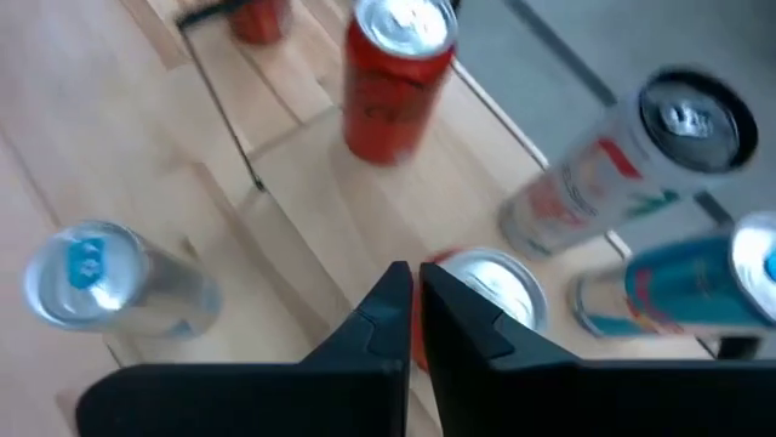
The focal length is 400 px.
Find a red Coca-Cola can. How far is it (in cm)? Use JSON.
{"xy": [403, 30], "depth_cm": 21.0}
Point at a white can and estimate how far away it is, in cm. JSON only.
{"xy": [669, 145], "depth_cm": 16.4}
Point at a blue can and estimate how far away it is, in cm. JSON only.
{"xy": [694, 287], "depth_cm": 19.0}
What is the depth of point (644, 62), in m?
1.605
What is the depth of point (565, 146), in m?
1.425
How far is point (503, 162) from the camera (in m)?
0.331
